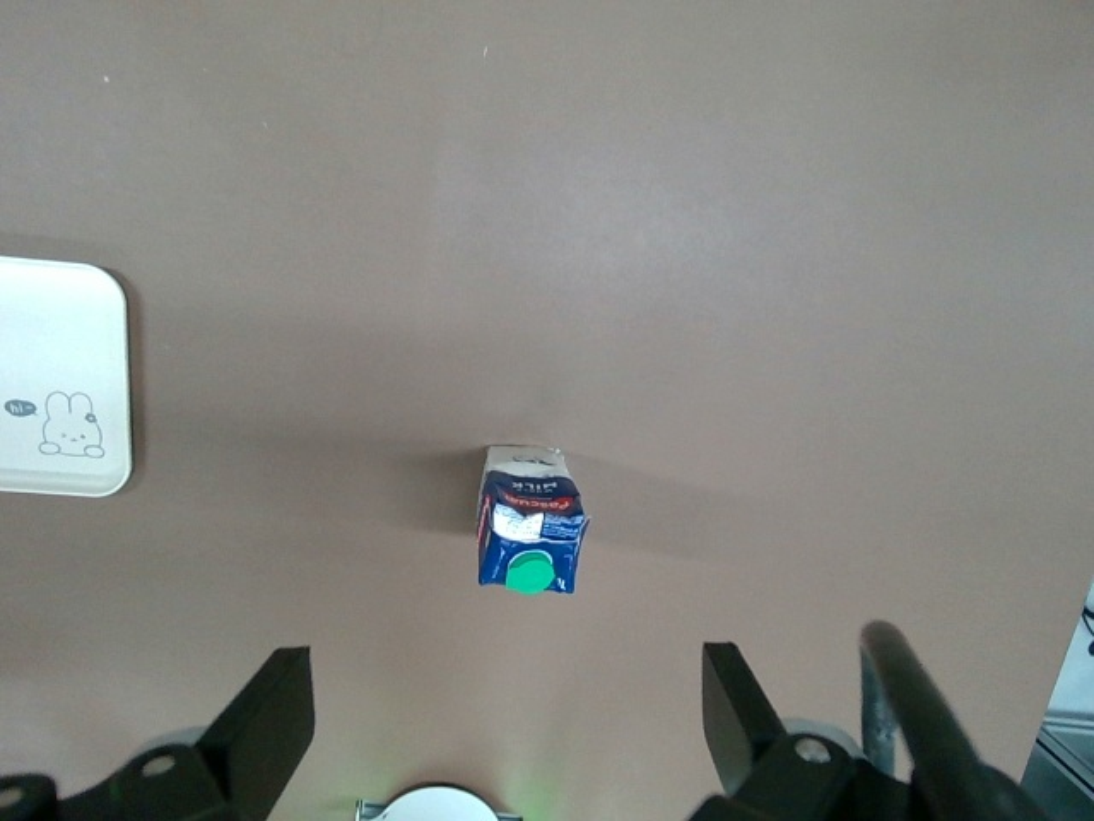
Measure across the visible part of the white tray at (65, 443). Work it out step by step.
Actual size: about 21.8 cm
Opposite edges: (65, 264), (65, 493)
Size in the image = 493 - 264 = 229 px
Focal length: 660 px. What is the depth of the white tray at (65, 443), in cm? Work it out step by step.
Distance from the camera = focal length * actual size / size in the image = 660 * 21.8 / 229 = 62.8 cm
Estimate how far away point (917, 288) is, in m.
0.64
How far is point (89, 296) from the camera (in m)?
0.60
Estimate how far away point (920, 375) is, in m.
0.66
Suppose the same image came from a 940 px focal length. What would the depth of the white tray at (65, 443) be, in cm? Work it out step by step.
Distance from the camera = focal length * actual size / size in the image = 940 * 21.8 / 229 = 89.5 cm
